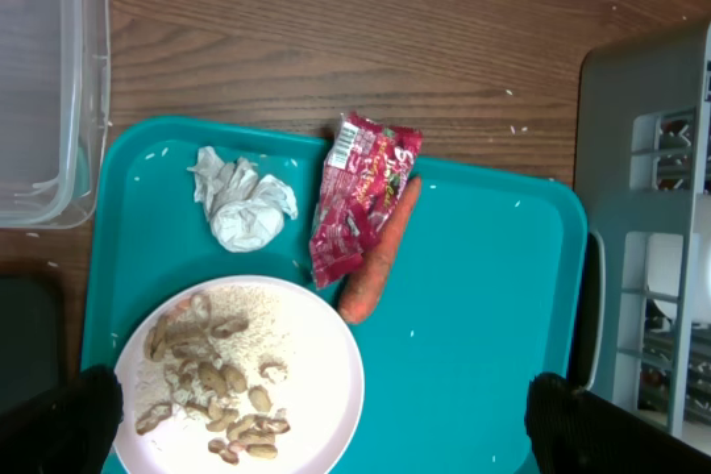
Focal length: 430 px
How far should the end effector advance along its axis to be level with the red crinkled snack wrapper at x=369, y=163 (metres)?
About 0.240 metres along the axis.
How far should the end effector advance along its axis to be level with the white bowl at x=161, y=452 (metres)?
About 0.143 metres along the axis.
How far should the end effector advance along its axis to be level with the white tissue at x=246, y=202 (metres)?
About 0.207 metres along the axis.
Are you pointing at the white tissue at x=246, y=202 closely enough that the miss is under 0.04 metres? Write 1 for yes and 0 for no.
0
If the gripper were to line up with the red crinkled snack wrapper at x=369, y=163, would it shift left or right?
Right for the red crinkled snack wrapper at x=369, y=163.
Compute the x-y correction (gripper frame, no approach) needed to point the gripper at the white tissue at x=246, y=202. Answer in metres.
The gripper should go 0.054 metres left and 0.036 metres down.
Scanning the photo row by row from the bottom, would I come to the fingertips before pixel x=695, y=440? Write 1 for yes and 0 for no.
0.
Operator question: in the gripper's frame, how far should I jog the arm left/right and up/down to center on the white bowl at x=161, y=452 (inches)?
The in-plane displacement from the gripper axis to the white bowl at x=161, y=452 amounts to 4.8 inches left and 8.3 inches down.
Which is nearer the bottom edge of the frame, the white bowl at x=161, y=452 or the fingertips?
The white bowl at x=161, y=452 is closer to the bottom edge than the fingertips.
